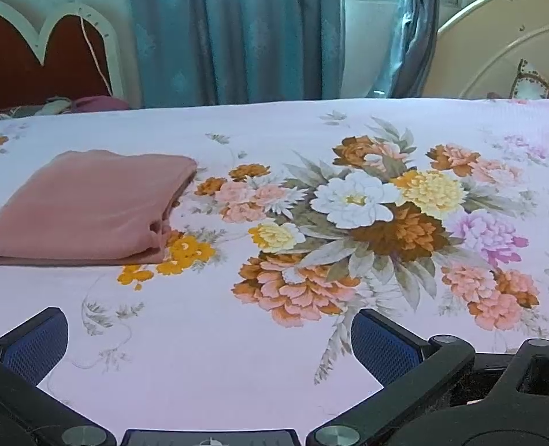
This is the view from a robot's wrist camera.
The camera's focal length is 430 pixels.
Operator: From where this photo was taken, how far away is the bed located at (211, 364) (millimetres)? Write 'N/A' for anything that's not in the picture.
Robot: 344 millimetres
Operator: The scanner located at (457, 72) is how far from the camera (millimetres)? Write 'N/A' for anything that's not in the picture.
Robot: N/A
